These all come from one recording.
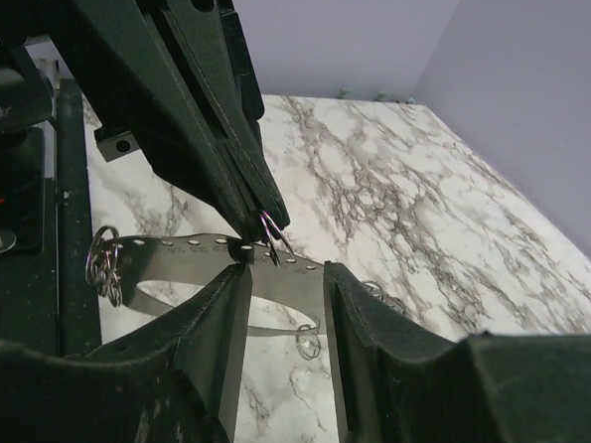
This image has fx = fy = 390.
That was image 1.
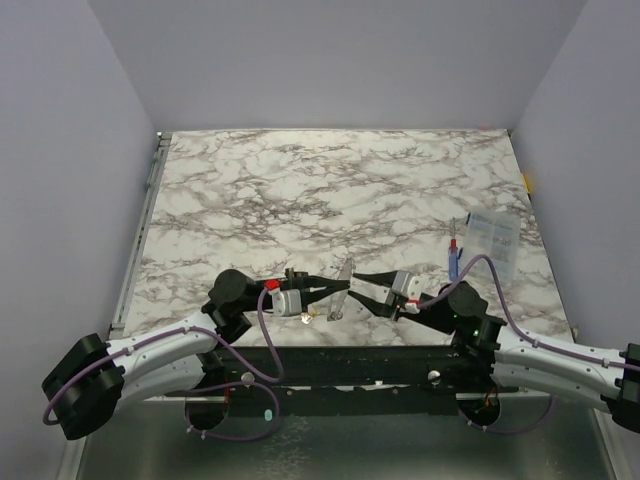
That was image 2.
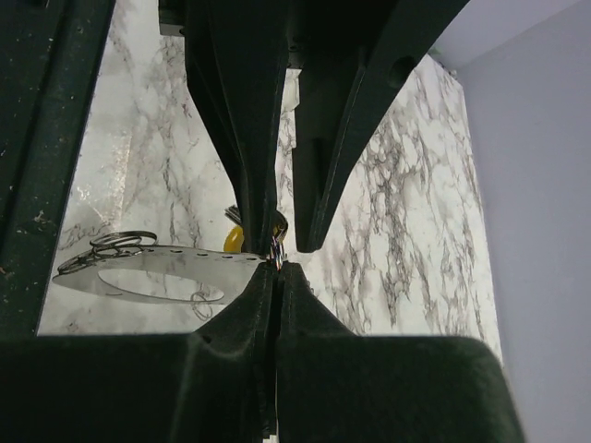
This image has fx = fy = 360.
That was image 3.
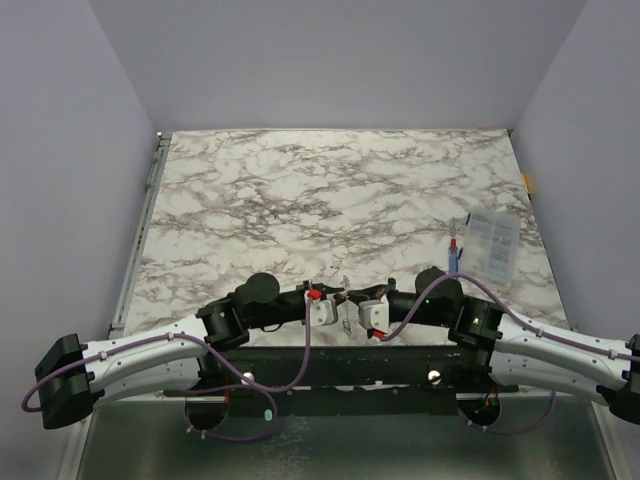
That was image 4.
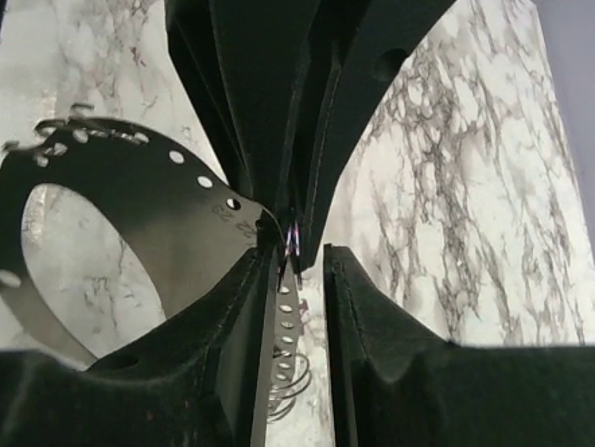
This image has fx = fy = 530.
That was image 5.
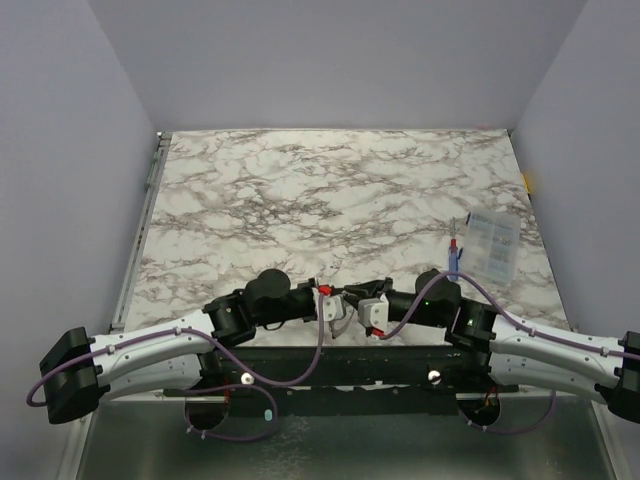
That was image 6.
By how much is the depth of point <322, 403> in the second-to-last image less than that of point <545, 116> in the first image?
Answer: 12.3 inches
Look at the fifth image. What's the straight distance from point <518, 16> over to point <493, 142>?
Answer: around 11.1 inches
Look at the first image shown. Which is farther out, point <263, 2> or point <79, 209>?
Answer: point <263, 2>
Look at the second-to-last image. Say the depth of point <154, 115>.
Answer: around 13.1 inches
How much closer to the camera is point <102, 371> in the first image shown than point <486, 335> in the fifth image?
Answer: 17.7 inches
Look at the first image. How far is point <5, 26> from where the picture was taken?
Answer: around 5.8 inches
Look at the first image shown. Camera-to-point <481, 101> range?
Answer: around 30.8 inches
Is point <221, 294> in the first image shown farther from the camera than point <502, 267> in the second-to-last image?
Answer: no
